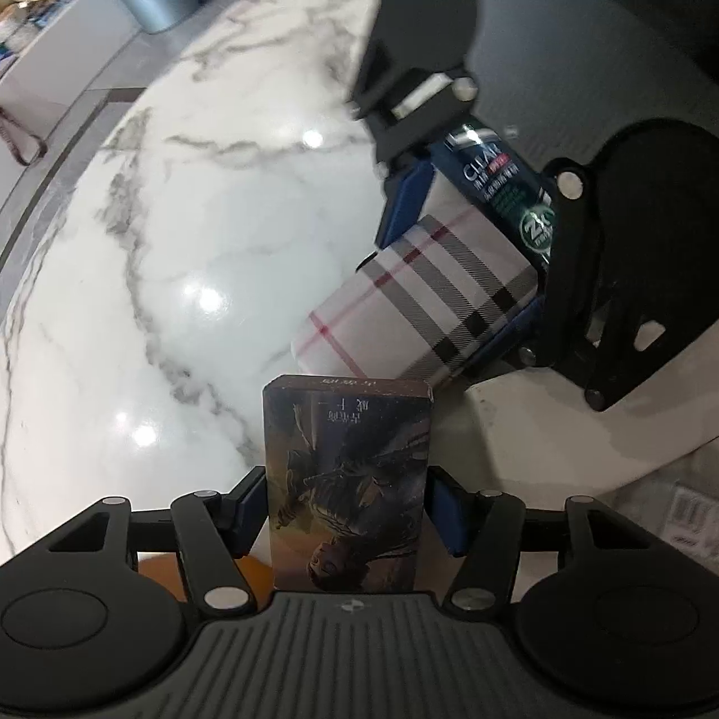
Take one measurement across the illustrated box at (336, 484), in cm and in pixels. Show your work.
Real span ~ 5.0 cm
Edges: (266, 481), (424, 488)
Span in the image = sqrt((424 - 266)**2 + (488 - 481)**2) = 158 px
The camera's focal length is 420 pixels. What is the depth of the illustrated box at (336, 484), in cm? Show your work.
Depth = focal length * real span / span in the image = 420 * 5.0 / 158 = 13.3 cm
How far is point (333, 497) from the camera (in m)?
0.126
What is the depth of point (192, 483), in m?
0.189
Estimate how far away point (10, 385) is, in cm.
23.2
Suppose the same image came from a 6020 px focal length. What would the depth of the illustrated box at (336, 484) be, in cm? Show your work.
Depth = focal length * real span / span in the image = 6020 * 5.0 / 158 = 190.5 cm
